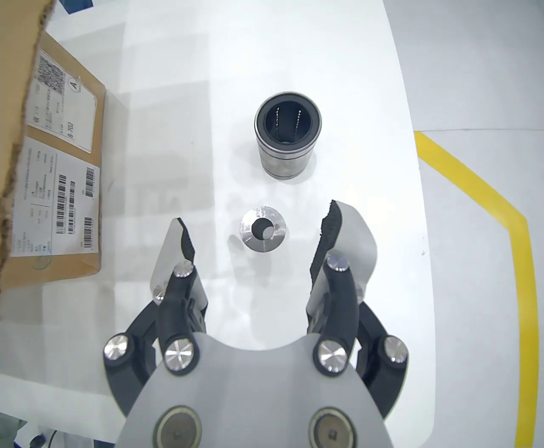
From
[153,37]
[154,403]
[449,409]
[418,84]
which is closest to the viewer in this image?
[154,403]

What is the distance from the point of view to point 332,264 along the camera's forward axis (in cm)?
8.2

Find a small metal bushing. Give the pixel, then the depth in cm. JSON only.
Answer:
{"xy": [262, 228], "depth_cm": 16.4}

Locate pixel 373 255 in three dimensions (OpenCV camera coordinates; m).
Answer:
(0.048, 0.018, 0.087)

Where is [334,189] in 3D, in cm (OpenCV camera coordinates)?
(7.3, -2.7, 21.0)

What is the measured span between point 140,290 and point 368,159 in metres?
0.284

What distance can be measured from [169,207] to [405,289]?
26.2cm

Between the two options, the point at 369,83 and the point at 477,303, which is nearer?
the point at 369,83

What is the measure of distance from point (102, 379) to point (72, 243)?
0.524 feet

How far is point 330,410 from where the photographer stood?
0.151 feet

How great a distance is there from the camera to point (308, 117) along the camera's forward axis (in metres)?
0.152

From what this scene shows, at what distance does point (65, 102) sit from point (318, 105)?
26.4 centimetres

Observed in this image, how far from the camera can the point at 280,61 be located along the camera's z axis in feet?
0.754

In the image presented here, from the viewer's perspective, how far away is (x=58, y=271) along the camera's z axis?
0.174 m

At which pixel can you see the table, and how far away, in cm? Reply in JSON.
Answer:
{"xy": [288, 135], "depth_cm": 20.4}

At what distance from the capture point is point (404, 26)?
2.912 feet

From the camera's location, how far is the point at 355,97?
21.7cm

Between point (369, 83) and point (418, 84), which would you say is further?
point (418, 84)

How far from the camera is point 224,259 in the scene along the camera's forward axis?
0.213 metres
